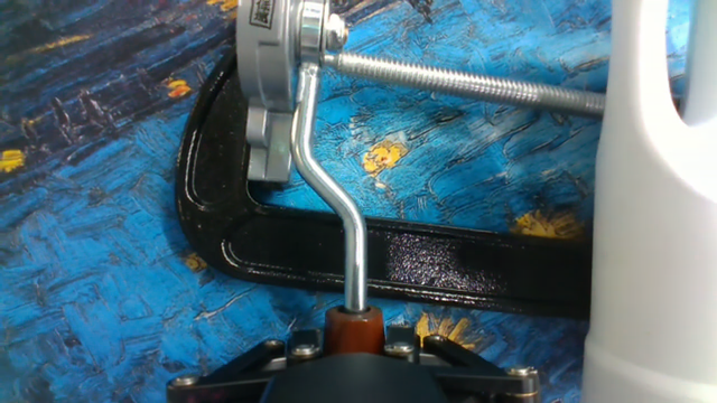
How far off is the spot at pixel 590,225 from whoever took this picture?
Approximately 29.6 centimetres.
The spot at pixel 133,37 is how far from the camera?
Approximately 29.2 centimetres.
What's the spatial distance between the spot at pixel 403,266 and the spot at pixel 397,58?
Approximately 12.1 centimetres.
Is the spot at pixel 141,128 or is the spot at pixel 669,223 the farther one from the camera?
The spot at pixel 141,128.
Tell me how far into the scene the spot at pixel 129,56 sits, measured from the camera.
Approximately 29.2 centimetres.
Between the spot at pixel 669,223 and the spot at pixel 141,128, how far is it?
Approximately 26.9 centimetres.
